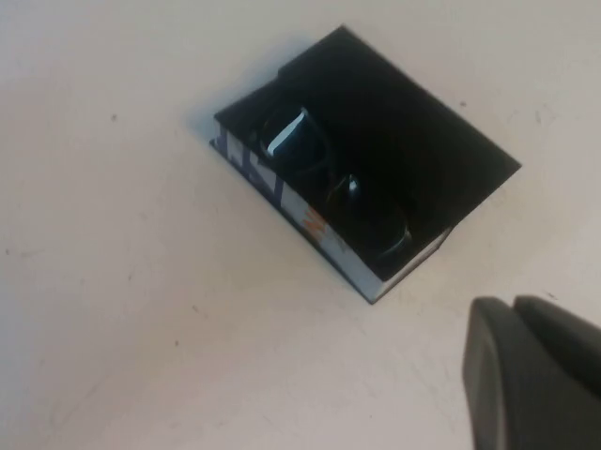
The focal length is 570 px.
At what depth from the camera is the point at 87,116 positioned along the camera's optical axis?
0.431m

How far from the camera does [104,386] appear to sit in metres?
0.341

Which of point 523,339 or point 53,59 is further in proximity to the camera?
point 53,59

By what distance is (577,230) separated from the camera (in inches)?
16.12

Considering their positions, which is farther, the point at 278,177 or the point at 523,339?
the point at 278,177

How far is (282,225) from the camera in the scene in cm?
39.9

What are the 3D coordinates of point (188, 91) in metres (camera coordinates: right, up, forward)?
(-0.087, 0.115, 0.449)

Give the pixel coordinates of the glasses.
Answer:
(329, 183)

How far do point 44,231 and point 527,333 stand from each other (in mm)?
358

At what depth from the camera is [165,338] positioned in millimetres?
357

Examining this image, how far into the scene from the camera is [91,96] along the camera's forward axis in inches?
17.34

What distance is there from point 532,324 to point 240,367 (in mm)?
271

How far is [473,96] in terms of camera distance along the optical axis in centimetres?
46.3

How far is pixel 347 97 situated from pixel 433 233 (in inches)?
4.61

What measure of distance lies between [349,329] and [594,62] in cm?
32.3

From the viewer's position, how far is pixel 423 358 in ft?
1.183

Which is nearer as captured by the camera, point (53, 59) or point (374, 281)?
point (374, 281)

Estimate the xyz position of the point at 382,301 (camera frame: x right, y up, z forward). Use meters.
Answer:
(0.056, -0.043, 0.377)
